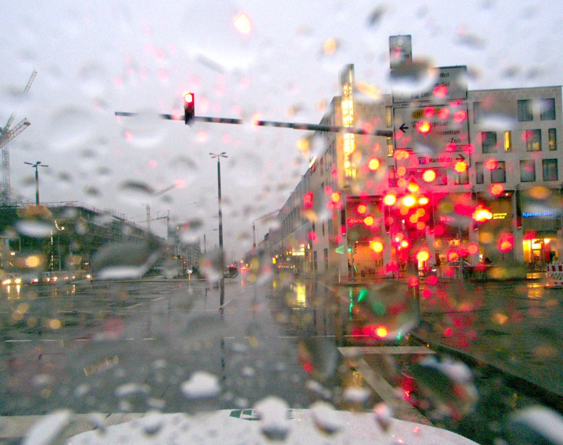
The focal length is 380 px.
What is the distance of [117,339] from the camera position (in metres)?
7.48

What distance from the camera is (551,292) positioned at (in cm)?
1485

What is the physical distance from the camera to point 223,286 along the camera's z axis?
4494cm

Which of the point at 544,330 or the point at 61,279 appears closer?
the point at 544,330

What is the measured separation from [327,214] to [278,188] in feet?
30.0

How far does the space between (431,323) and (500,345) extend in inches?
108

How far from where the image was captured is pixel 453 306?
12.0 metres

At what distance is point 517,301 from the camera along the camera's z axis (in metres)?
12.4

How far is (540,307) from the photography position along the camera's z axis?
10820 millimetres

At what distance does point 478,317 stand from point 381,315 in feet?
7.84

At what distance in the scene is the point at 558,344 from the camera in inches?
251

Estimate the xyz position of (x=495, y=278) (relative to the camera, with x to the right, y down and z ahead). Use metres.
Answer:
(13.05, 3.48, 24.28)

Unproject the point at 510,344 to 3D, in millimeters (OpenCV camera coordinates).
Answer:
(3801, 2024, 6518)

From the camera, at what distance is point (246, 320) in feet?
33.3

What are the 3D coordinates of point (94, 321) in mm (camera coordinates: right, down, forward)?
(-5024, 2626, 9784)

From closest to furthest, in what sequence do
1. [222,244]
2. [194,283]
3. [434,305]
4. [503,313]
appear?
[503,313] < [434,305] < [194,283] < [222,244]

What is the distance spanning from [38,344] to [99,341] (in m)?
1.24

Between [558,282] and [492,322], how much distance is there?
1120 cm

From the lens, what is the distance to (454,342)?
6954 millimetres

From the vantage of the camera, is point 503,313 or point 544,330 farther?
point 503,313

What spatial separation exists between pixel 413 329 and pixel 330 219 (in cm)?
4237

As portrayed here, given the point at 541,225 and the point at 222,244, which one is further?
the point at 541,225

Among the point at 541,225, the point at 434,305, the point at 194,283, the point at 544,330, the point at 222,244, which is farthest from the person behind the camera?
the point at 541,225
